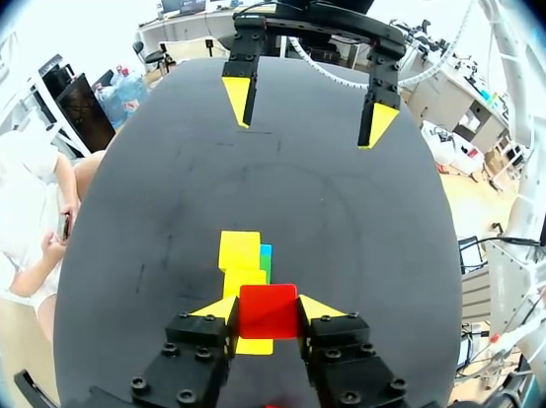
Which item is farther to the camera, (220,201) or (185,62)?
(185,62)

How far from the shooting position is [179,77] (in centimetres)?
45.2

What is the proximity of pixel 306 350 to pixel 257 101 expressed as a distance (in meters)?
0.419

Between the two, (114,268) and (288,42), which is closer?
(114,268)

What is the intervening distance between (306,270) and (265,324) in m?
0.144

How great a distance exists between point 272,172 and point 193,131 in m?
0.169

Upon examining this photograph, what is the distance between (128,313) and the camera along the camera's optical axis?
18.8cm

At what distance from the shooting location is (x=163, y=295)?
0.207m

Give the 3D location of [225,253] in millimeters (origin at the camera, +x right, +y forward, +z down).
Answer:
(-36, 152, 38)

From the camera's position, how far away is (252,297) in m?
0.104

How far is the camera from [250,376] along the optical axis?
0.554 ft

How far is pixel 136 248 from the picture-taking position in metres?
0.231

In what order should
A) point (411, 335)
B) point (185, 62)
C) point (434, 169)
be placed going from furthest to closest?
point (185, 62) → point (434, 169) → point (411, 335)

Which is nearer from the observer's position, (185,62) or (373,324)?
(373,324)

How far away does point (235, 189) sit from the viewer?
0.281 meters

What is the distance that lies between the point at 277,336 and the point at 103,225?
0.306 metres

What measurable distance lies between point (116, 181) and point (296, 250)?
0.314m

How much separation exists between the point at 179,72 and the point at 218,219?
1.637ft

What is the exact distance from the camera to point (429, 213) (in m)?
0.286

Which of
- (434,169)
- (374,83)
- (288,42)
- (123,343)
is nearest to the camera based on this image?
(374,83)

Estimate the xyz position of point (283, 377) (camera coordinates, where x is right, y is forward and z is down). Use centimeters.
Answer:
(1.4, 17.0, 19.1)

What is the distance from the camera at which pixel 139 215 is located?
254mm

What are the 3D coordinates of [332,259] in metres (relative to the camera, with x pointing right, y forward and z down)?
(0.073, 0.242, 0.068)
